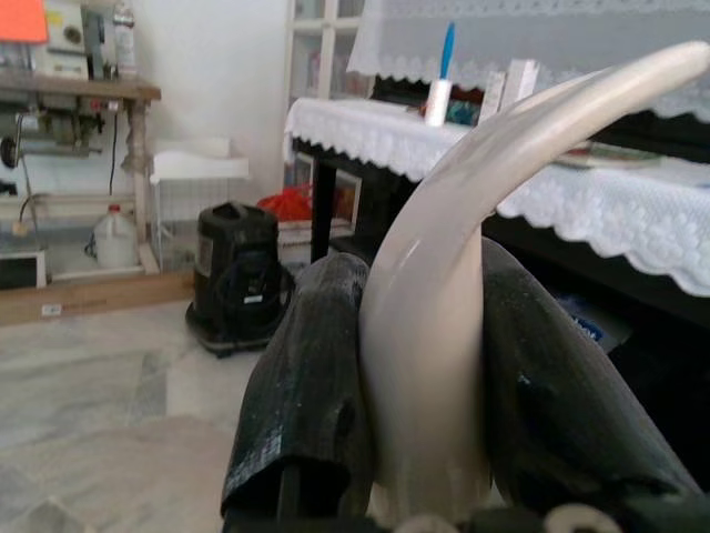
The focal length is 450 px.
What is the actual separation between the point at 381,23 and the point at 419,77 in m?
0.230

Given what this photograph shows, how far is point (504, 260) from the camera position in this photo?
0.243 feet

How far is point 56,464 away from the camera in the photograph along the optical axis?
3.082 feet

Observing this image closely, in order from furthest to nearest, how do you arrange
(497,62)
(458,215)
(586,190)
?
(497,62)
(586,190)
(458,215)

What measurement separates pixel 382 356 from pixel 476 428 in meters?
0.018

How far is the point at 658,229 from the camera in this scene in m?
0.592

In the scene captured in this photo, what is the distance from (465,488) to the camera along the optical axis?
68mm

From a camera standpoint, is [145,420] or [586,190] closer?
[586,190]

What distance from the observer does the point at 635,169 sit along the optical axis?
682mm

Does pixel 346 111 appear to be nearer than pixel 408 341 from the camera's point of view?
No

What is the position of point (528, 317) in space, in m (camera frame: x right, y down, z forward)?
(0.024, 0.008, 0.062)

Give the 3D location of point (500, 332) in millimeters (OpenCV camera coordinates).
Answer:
(20, 10, 63)

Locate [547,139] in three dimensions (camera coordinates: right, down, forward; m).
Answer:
(0.025, -0.016, 0.059)

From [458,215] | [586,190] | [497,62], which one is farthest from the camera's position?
[497,62]

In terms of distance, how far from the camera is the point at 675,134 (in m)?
0.821

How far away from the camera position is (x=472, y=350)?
2.49 inches

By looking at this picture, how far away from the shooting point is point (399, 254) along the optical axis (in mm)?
62

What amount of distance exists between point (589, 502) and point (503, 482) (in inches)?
0.51

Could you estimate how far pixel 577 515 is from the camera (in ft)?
0.208

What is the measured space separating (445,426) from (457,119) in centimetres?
106.8

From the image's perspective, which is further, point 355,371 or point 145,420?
point 145,420

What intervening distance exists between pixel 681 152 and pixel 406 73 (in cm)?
70.4

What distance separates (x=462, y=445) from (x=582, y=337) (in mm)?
23
